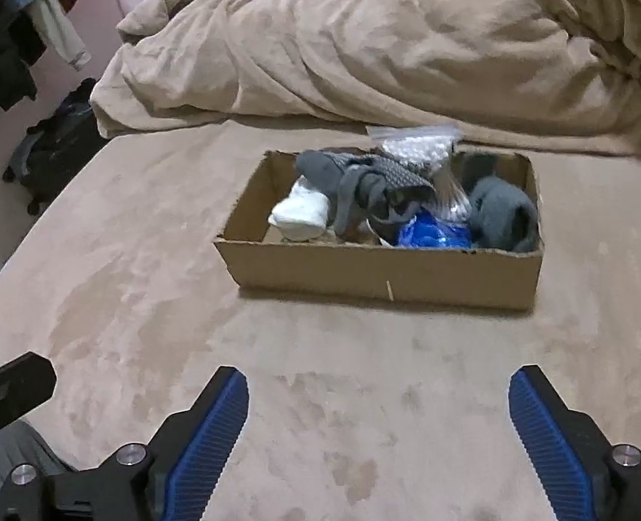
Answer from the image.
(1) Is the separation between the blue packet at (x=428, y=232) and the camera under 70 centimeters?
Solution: Yes.
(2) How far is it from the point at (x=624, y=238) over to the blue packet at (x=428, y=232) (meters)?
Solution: Around 0.200 meters.
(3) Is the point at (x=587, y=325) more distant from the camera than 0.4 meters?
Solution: No.
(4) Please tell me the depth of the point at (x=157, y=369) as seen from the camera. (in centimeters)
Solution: Around 34.1 centimeters.
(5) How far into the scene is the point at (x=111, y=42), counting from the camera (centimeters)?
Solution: Around 157.7 centimeters.
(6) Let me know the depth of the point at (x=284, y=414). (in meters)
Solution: Around 0.290 meters.
